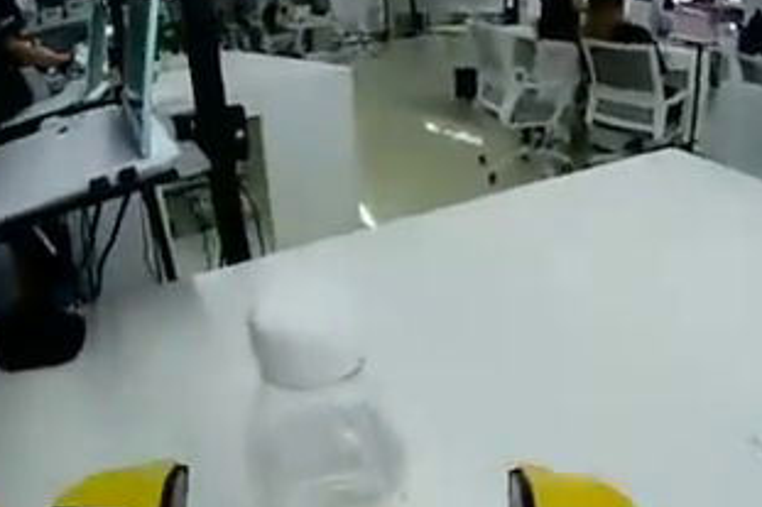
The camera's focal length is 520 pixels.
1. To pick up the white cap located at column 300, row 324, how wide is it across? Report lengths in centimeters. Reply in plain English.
In reality, the white cap located at column 300, row 324 is 2.7 centimeters wide.
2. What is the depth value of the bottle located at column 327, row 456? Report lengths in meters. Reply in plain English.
The distance between the lens and the bottle located at column 327, row 456 is 0.146 meters.
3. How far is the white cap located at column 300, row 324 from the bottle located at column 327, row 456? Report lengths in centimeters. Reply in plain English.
The actual distance between the white cap located at column 300, row 324 and the bottle located at column 327, row 456 is close to 4.4 centimeters.
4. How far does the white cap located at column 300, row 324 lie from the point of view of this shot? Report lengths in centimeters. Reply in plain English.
From where the picture was taken, the white cap located at column 300, row 324 is about 13.6 centimeters away.
